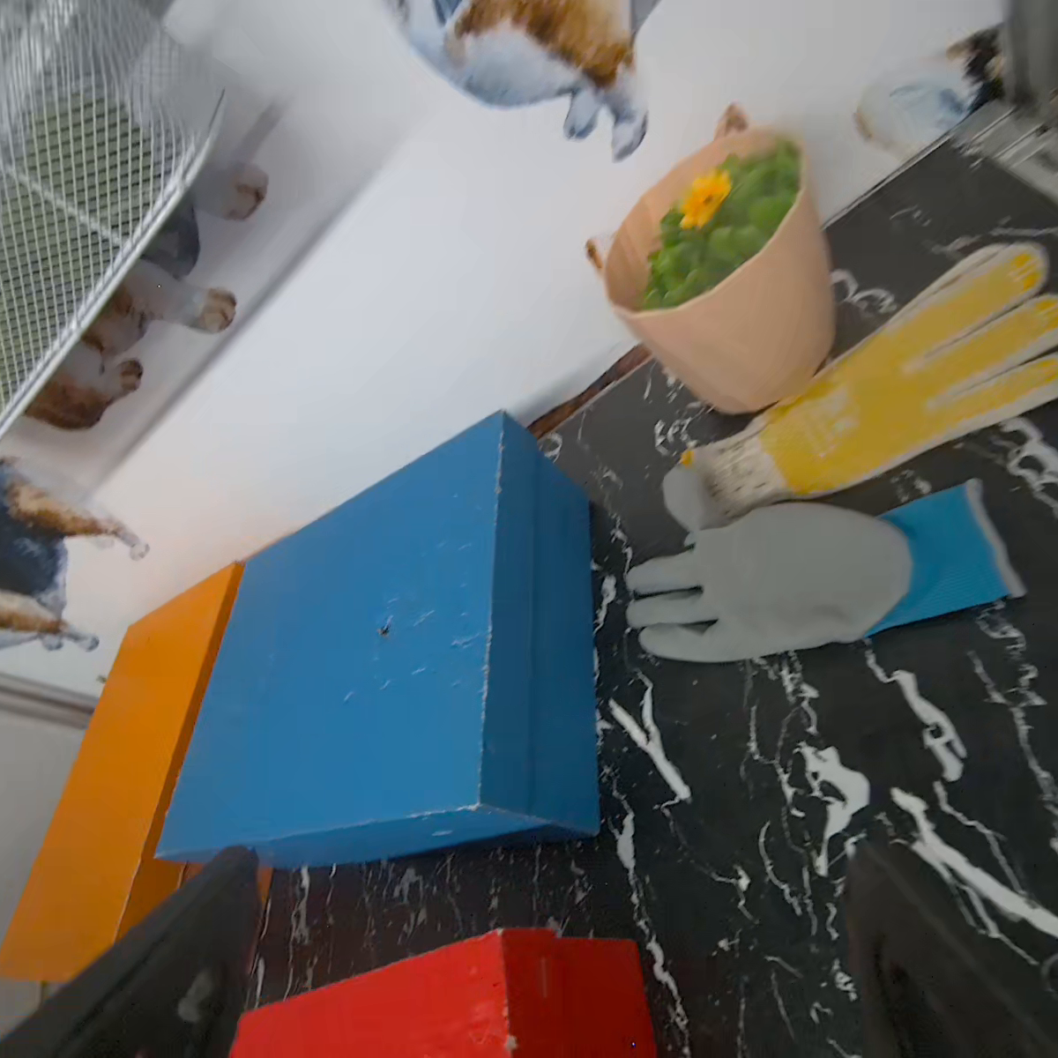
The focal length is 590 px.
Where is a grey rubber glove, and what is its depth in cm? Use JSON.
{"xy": [793, 578], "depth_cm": 33.6}
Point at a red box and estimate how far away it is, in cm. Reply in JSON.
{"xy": [517, 994], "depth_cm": 24.4}
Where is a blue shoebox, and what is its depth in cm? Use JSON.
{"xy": [399, 703], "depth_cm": 35.5}
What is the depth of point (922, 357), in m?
0.353
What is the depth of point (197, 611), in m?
0.620
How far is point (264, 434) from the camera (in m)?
0.589
